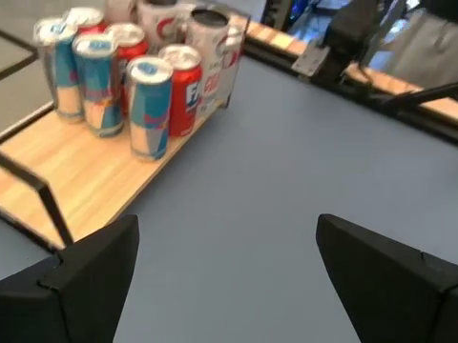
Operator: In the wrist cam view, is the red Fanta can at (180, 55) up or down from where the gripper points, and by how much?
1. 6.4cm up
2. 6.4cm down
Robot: 1. 6.4cm up
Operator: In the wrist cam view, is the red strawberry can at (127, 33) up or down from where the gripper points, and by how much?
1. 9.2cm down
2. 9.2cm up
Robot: 2. 9.2cm up
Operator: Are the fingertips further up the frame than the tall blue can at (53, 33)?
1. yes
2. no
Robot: 2. no
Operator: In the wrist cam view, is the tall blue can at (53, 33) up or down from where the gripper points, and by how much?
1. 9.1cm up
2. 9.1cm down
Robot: 1. 9.1cm up
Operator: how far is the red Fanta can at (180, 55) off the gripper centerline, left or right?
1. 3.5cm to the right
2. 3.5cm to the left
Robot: 2. 3.5cm to the left
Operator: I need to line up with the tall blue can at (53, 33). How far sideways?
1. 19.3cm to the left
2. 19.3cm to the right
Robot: 1. 19.3cm to the left
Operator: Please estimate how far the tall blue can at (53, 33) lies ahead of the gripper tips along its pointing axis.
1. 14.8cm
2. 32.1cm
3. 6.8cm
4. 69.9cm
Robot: 2. 32.1cm
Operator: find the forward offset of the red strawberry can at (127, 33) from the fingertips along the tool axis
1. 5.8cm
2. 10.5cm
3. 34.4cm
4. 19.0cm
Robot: 3. 34.4cm
